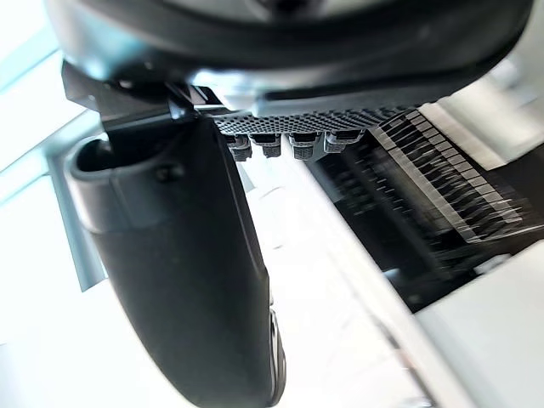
Pixel (x=321, y=34) sits 41 mm from the camera.
Pixel (x=74, y=49) sits 44 mm from the camera.
Pixel (x=431, y=201) sits 618 mm from the camera.
Pixel (x=456, y=371) sits 489 mm from the camera.
Pixel (x=478, y=199) sits 585 mm from the camera.
Pixel (x=314, y=195) sits 612 mm from the camera.
